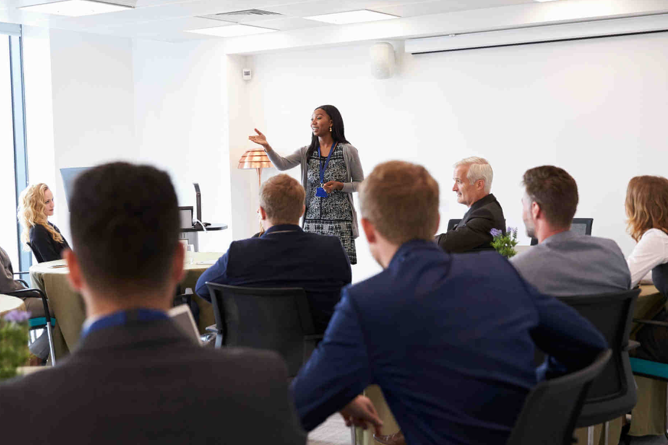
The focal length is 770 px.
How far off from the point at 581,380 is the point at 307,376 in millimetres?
537

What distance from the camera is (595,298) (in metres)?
2.56

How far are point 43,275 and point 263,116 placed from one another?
16.8 feet

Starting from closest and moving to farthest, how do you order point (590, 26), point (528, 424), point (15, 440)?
1. point (15, 440)
2. point (528, 424)
3. point (590, 26)

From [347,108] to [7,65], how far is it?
3.89m

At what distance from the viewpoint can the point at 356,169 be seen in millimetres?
5741

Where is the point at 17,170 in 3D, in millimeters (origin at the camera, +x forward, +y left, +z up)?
(8749, 3606, 593)

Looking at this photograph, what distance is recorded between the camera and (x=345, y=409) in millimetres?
1833

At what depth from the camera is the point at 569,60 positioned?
7.72 metres

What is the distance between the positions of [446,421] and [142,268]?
2.44 ft

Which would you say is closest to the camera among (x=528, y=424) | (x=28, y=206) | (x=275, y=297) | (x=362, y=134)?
(x=528, y=424)

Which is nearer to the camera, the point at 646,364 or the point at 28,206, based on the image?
the point at 646,364

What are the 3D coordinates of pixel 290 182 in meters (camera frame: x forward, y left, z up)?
(3.39, 0.19, 0.18)

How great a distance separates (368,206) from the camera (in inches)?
69.6

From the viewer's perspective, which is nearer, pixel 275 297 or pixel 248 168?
pixel 275 297

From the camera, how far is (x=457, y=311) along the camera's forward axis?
1556mm

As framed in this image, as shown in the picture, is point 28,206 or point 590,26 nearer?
point 28,206

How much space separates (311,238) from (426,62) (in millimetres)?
5695

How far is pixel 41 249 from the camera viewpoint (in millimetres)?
5481

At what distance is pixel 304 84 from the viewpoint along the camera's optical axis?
9272 millimetres

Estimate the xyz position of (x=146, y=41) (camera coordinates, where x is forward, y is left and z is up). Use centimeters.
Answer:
(967, 237, 228)

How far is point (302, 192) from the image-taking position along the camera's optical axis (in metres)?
3.38

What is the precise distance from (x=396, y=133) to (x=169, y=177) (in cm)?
766
